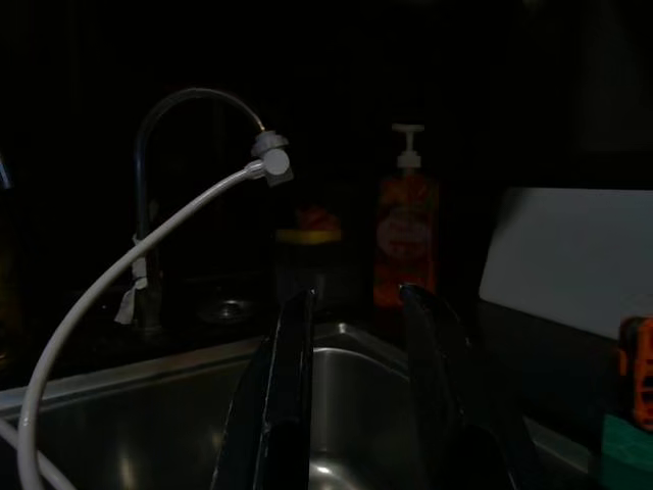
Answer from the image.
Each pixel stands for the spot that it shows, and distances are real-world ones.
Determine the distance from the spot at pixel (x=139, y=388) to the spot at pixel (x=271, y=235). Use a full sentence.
The segment joining the spot at pixel (x=139, y=388) and the spot at pixel (x=271, y=235) has a length of 29.2 centimeters.
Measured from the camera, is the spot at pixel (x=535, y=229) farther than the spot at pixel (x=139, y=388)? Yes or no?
Yes
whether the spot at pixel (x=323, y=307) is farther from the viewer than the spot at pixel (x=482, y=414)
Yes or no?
Yes
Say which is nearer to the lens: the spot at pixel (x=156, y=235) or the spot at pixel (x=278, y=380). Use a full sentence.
Of the spot at pixel (x=278, y=380) and the spot at pixel (x=156, y=235), the one nearer the lens is the spot at pixel (x=278, y=380).
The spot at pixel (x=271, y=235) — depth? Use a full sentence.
Along the camera's viewing axis, the spot at pixel (x=271, y=235) is 66.4 centimeters out.
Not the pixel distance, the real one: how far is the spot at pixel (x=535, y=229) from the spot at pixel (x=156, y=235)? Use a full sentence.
As the crow flies, the spot at pixel (x=535, y=229) to the spot at pixel (x=156, y=235) is 55.2 centimeters.
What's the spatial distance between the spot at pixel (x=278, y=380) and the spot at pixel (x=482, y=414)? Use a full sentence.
The direct distance between the spot at pixel (x=278, y=380) and the spot at pixel (x=482, y=414) works out to 3.4 centimeters.
